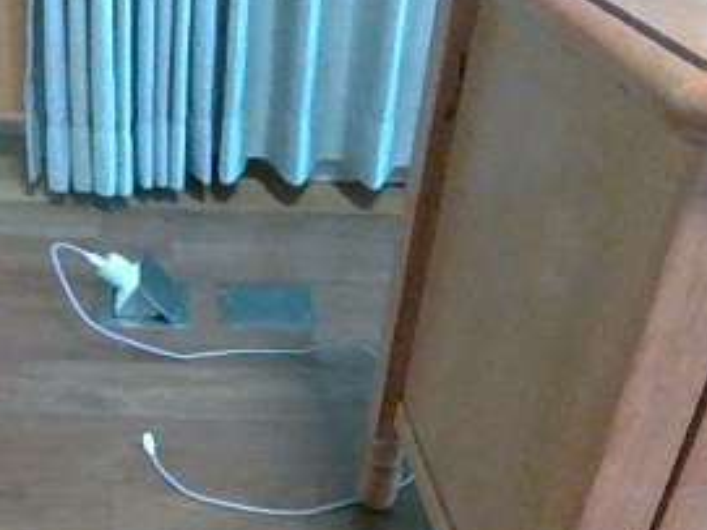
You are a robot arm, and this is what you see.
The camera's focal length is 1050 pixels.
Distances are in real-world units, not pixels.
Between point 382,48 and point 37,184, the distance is 0.6 m.
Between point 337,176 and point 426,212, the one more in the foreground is point 426,212.
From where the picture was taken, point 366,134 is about 1.7 m away.
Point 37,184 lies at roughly 1.6 m from the camera.
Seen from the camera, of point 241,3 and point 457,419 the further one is point 241,3.
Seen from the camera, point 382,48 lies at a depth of 1.6 m.
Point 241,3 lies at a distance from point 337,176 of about 0.4 m.
